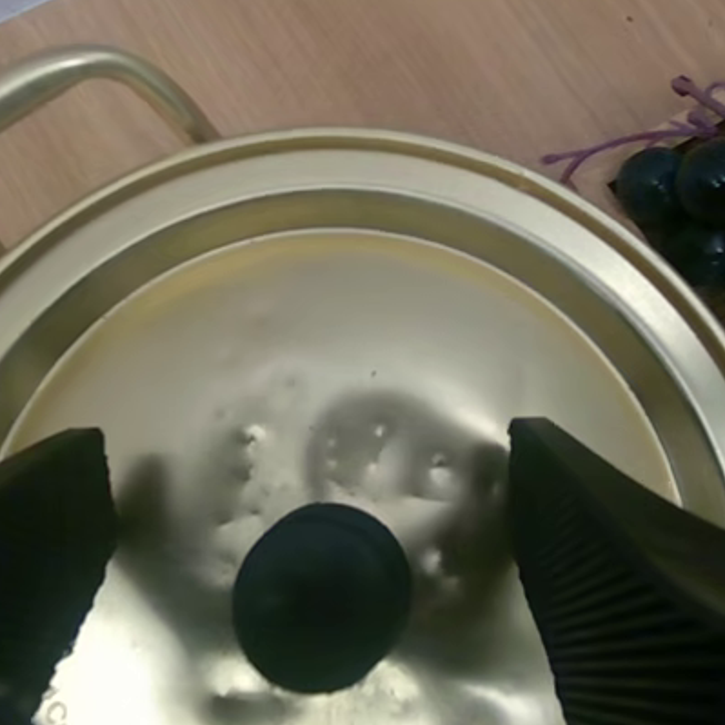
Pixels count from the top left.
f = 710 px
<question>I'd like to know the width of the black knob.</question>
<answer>0.026 m</answer>
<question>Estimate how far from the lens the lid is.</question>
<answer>0.137 m</answer>
